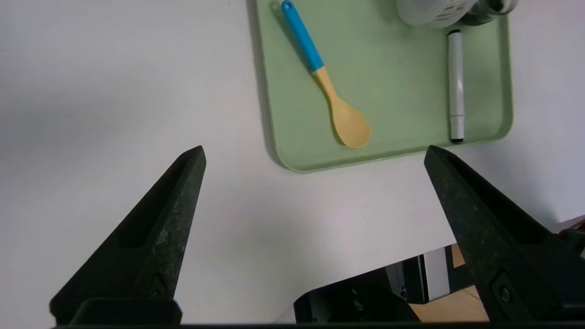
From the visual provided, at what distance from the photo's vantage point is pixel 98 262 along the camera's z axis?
6.9cm

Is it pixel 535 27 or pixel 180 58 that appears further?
pixel 535 27

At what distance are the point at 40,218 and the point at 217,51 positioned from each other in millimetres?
229

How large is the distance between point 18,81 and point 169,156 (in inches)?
5.44

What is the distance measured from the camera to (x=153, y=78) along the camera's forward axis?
289 millimetres

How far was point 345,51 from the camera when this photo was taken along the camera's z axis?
13.94 inches

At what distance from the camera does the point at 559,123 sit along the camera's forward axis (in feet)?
1.621

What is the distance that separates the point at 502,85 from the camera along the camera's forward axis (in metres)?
0.442

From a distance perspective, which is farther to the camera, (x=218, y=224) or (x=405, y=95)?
(x=405, y=95)

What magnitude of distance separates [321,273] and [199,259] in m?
0.147

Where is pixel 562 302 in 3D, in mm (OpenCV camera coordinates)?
(58, 30, 62)

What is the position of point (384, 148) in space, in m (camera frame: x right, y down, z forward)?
(0.122, -0.018, 0.379)

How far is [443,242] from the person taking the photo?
0.423 m

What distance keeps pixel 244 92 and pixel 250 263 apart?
0.190 metres

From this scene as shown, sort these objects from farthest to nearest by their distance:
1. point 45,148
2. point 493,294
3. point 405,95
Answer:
point 405,95, point 45,148, point 493,294

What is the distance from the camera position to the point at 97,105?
0.274 meters

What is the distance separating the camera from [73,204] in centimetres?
27.2

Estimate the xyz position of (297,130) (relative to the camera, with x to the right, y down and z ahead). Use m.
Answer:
(0.009, -0.037, 0.340)

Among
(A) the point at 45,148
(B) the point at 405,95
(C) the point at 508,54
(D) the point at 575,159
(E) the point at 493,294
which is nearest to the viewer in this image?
(E) the point at 493,294

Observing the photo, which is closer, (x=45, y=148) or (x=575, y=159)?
(x=45, y=148)

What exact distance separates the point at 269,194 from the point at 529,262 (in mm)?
277

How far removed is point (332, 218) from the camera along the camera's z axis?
361mm

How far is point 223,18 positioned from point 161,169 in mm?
169
